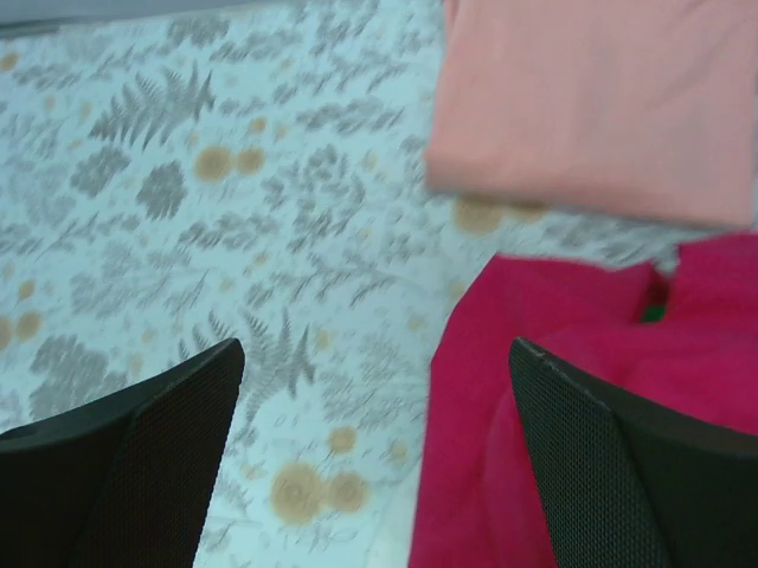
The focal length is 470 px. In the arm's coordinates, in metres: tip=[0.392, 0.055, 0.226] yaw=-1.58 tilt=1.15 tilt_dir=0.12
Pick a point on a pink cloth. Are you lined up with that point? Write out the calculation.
Pink cloth: at (604, 105)
Where the gripper would land if it went straight down: (437, 378)
Gap right in the image: about 0.120 m
Gap up in the image: about 0.195 m
Image right, in the arm's axes = (cos(yaw), sin(yaw)) = (cos(-1.58), sin(-1.58)) = (-0.009, -1.000)
Image up, in the arm's axes = (-sin(yaw), cos(yaw)) = (1.000, -0.009)
Move = gap right * image right + gap up * image up = 0.120 * (-0.009, -1.000) + 0.195 * (1.000, -0.009) = (0.194, -0.122) m
New position = tip + move = (0.392, 0.055) + (0.194, -0.122) = (0.586, -0.067) m
Length of the move = sqrt(0.194^2 + (-0.122)^2) = 0.229 m
Lined up (within 0.02 m)? 0.229 >= 0.02, so no
